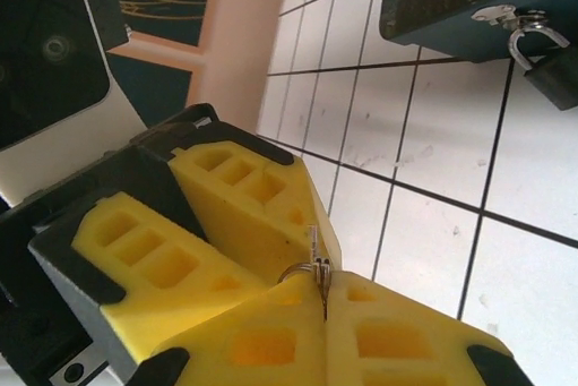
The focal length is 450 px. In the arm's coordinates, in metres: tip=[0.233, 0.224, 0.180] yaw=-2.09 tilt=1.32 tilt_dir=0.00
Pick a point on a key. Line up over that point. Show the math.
Key: pixel (315, 259)
Where the gripper would land: right of the picture
Gap right in the picture: about -0.001 m
Gap up in the picture: about 0.008 m
Picture right, in the arm's axes = (cos(yaw), sin(yaw)) = (cos(-2.09), sin(-2.09)) = (-0.496, -0.868)
Picture up, in the arm's axes = (-sin(yaw), cos(yaw)) = (0.868, -0.496)
Move = gap right * picture right + gap up * picture up = -0.001 * (-0.496, -0.868) + 0.008 * (0.868, -0.496) = (0.007, -0.003) m
Target = tip + move = (0.233, 0.224) + (0.007, -0.003) = (0.240, 0.221) m
Distance to move = sqrt(0.007^2 + (-0.003)^2) = 0.008 m
Lined up before moving (within 0.02 m)? 0.008 < 0.02, so yes
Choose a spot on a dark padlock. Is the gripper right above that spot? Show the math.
Dark padlock: pixel (569, 75)
Where the gripper would land: right of the picture
Gap right in the picture: about -0.010 m
Gap up in the picture: about 0.115 m
Picture right, in the arm's axes = (cos(yaw), sin(yaw)) = (cos(-2.09), sin(-2.09)) = (-0.496, -0.868)
Picture up, in the arm's axes = (-sin(yaw), cos(yaw)) = (0.868, -0.496)
Move = gap right * picture right + gap up * picture up = -0.010 * (-0.496, -0.868) + 0.115 * (0.868, -0.496) = (0.105, -0.048) m
Target = tip + move = (0.233, 0.224) + (0.105, -0.048) = (0.338, 0.176) m
Distance to move = sqrt(0.105^2 + (-0.048)^2) = 0.115 m
Lined up (within 0.02 m)? 0.115 >= 0.02, so no
